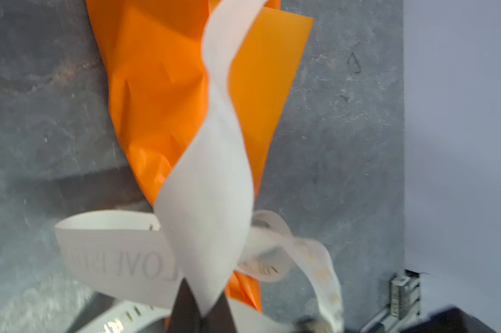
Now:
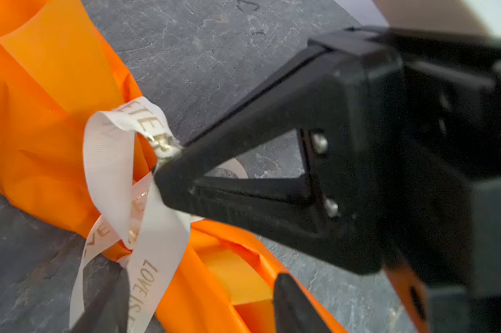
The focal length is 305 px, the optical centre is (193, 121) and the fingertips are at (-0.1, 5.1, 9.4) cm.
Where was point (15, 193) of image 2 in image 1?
[136, 153]
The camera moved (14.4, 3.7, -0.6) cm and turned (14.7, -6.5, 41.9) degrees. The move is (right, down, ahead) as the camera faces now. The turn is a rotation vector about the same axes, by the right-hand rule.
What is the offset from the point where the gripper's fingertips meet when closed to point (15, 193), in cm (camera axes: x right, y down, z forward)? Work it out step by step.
Same point in image 1: (136, 153)
Lens distortion: small
Without the rotation = (136, 153) rotated by (-14.7, 6.5, -41.9) degrees = (232, 249)
Disparity in x = 232 − 15 = 217 px
Pixels from centre = 232 − 193 = 39 px
Depth = (focal length × move right − pixels from centre × move ahead) / disparity = (305 × 14.4 − 39 × (-0.6)) / 217 = (4392 − (-23.4)) / 217 = 4415.4 / 217 = 20.3 cm
Right of the camera ≈ -11.9 cm
Down from the camera ≈ 4.5 cm
From the fingertips = (right, down, depth) − fingertips = (-11.9, 4.5, 20.3) − (-0.1, 5.1, 9.4) = (-11.8, -0.6, 10.9) cm
Between the fingers? no
